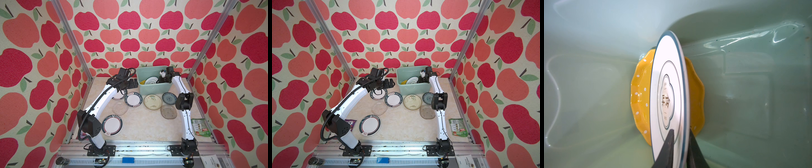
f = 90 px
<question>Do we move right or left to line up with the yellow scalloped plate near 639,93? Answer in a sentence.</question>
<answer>To line up with the yellow scalloped plate near 639,93, the gripper must shift left.</answer>
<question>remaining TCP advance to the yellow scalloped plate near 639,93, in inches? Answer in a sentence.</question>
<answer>The approach depth from the fingertips to the yellow scalloped plate near 639,93 is about 5.5 in.</answer>
